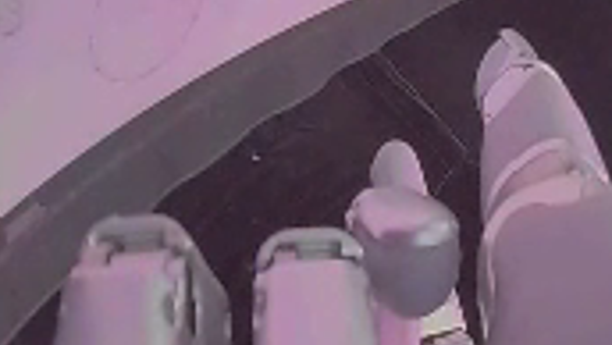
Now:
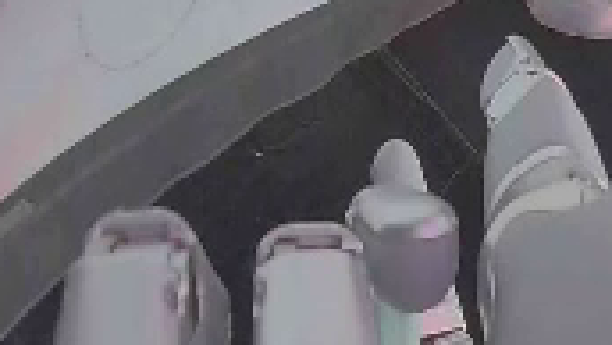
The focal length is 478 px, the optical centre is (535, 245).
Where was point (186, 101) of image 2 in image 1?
[189, 108]
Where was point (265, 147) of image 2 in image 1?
[262, 150]
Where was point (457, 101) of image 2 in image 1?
[450, 102]
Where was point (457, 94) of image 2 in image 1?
[450, 95]
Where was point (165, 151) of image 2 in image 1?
[169, 155]
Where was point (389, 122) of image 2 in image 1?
[385, 124]
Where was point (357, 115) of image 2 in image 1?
[353, 117]
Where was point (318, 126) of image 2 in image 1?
[314, 129]
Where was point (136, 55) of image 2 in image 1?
[144, 67]
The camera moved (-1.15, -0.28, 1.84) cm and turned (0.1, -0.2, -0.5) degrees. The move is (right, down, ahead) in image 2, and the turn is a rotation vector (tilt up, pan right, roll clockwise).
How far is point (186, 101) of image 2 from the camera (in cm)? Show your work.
In image 1: (189, 108)
Lens distortion: too large to triangulate
Depth ≈ 22.7 cm
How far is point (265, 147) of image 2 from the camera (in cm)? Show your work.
In image 1: (262, 150)
Lens distortion: too large to triangulate
Depth ≈ 64.7 cm
